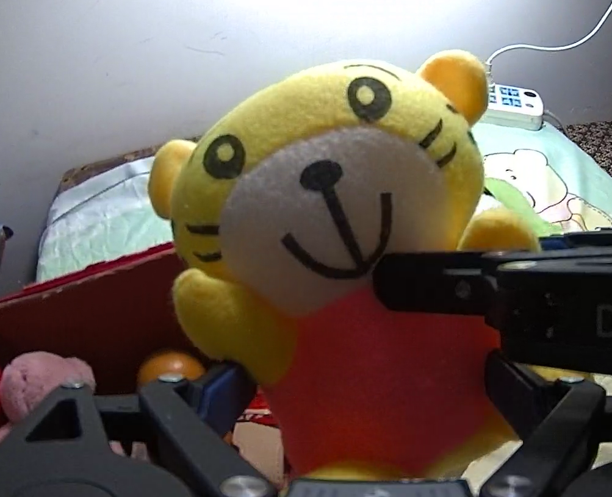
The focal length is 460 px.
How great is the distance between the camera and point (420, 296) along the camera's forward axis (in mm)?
126

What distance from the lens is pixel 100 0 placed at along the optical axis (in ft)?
1.671

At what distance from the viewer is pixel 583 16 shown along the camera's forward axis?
0.724 metres

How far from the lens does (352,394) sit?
138 millimetres

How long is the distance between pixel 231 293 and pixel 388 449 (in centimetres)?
7.1

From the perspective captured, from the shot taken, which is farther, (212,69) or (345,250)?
(212,69)

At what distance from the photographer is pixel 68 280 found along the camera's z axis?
0.288 meters

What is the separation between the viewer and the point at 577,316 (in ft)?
0.220

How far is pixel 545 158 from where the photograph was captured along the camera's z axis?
0.587 m

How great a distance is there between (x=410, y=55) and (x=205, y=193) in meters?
0.675

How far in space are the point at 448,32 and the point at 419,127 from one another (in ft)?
2.232

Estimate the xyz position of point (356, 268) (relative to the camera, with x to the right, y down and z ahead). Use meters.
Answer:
(0.016, 0.006, 0.144)

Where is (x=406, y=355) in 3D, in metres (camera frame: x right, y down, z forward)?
(0.030, 0.033, 0.136)

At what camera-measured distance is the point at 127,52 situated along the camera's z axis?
0.573 metres

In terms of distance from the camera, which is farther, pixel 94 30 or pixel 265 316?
pixel 94 30

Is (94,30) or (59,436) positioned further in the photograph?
(94,30)

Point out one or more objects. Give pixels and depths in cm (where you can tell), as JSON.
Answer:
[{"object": "open red cardboard box", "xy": [79, 314], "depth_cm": 30.2}, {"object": "orange ball", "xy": [171, 366]}, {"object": "yellow tiger plush", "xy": [342, 181], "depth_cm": 14.3}, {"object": "pink plush", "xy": [37, 382], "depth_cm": 24.5}]

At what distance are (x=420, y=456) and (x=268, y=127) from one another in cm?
12.0
